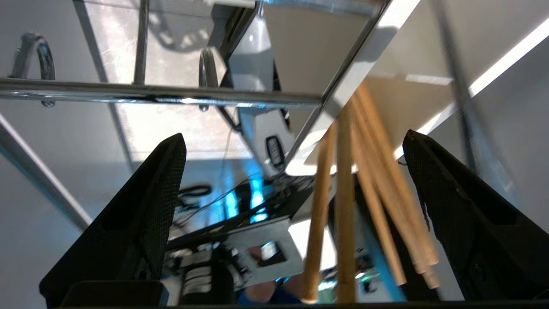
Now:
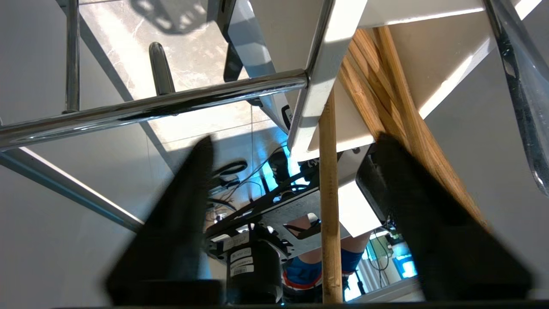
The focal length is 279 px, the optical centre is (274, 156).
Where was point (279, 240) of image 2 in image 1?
[239, 266]
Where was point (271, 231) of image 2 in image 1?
[233, 254]
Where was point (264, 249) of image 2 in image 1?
[223, 270]
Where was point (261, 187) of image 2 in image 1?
[220, 217]
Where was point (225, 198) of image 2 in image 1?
[181, 221]
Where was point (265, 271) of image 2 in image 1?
[220, 293]
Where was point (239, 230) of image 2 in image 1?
[200, 248]
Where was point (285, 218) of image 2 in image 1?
[250, 243]
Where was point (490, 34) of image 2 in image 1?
[454, 100]
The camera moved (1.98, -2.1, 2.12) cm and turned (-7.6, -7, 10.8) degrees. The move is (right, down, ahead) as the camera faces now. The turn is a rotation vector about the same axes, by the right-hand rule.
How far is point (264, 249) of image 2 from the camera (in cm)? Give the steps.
Same point in image 1: (223, 270)
Lens distortion: small
Without the rotation = (223, 270) rotated by (7.6, 7, -10.8) degrees = (277, 232)
Shift in y = 232 - 249 = -17 px
Pixels from centre = 232 - 156 = 76 px
Depth = (focal length * move down - pixels from centre * move ahead) / shift = (279 * (-2.1) - 76 * 2.12) / (-17) = (-585.9 - 161.12) / (-17) = -747.02 / (-17) = 43.9 cm
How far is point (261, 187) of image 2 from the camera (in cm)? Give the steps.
Same point in image 1: (220, 217)
Lens distortion: small
Without the rotation = (220, 217) rotated by (7.6, 7, -10.8) degrees = (264, 184)
Shift in x = 264 - 261 = 3 px, too small to triangulate
Depth ≈ 193.3 cm
